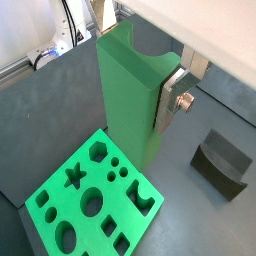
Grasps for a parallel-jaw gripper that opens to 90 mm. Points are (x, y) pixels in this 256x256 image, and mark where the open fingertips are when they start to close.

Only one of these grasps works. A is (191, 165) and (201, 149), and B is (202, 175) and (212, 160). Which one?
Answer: B

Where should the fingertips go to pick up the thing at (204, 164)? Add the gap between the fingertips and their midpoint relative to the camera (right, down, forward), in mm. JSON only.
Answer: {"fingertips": [[197, 173], [218, 165]], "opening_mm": 64, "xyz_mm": [221, 81, 413]}

